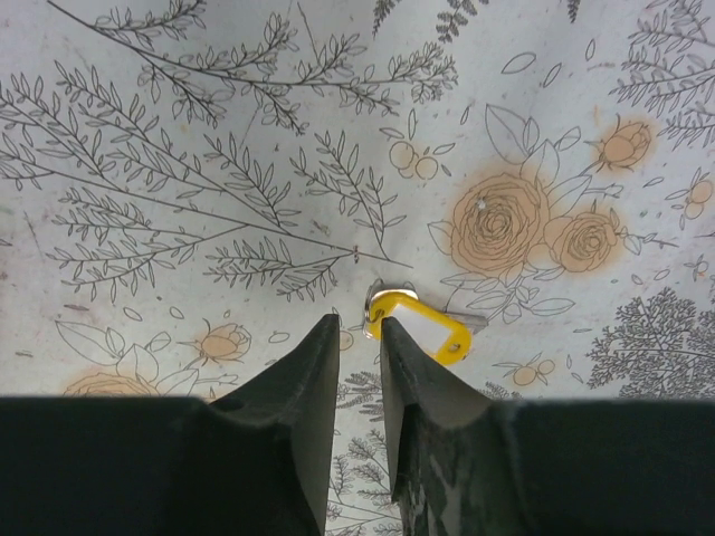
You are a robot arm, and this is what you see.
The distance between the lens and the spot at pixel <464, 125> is 0.152 m.
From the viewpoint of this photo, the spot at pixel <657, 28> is 0.150 m away.
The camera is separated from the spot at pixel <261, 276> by 0.162 m.
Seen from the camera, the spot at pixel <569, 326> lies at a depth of 0.196 m.
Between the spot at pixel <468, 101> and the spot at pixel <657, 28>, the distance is 0.071 m.
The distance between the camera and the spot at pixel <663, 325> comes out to 0.204 m.
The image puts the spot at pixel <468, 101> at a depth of 0.149 m.
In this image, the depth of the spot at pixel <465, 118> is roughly 0.152 m.
